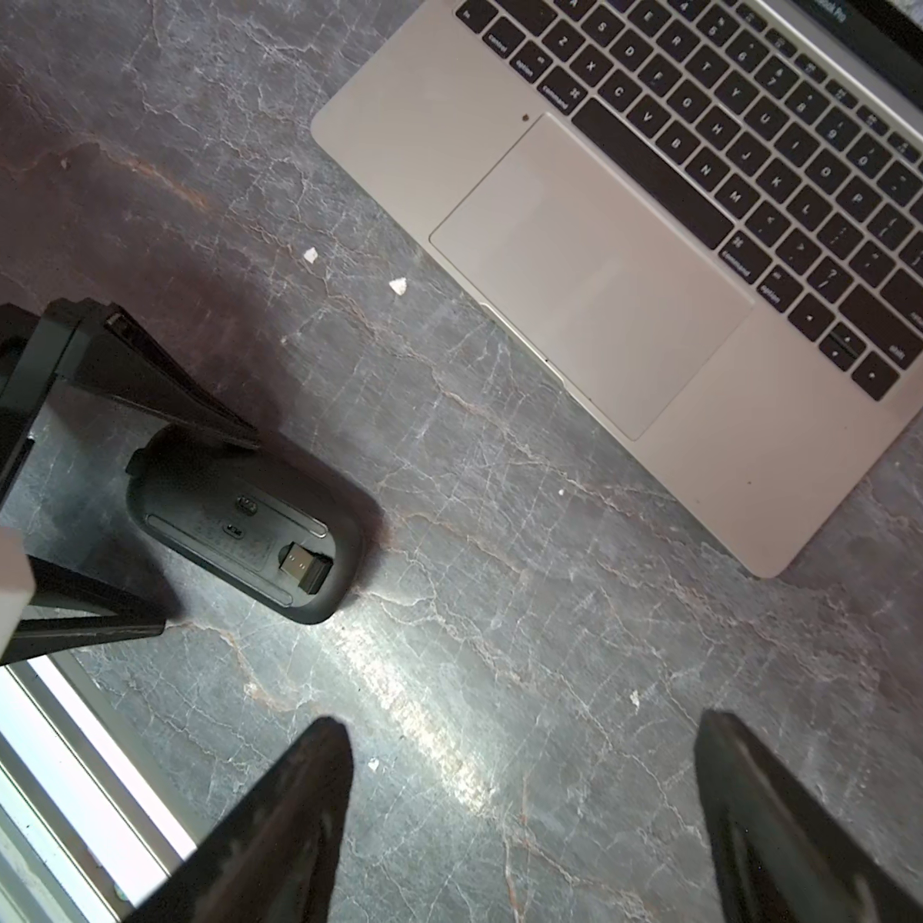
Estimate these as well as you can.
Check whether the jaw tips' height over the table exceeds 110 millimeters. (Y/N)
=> Y
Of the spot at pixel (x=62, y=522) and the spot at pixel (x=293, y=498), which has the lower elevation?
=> the spot at pixel (x=62, y=522)
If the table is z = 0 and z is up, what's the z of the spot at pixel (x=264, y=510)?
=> 26 millimeters
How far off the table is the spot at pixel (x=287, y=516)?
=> 25 millimeters
